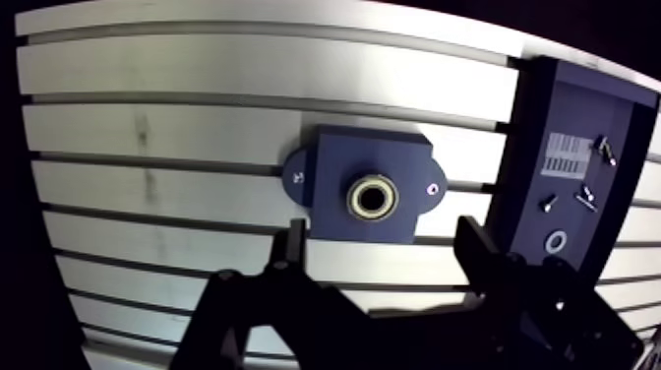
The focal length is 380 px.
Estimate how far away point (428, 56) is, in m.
0.23
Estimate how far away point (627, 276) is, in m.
0.32
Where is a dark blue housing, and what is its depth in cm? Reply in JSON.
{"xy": [335, 162], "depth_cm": 23.9}
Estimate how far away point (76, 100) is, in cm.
25.0
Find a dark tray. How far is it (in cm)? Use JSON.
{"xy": [521, 148], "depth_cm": 25.1}
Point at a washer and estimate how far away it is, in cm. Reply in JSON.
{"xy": [557, 240], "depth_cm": 28.9}
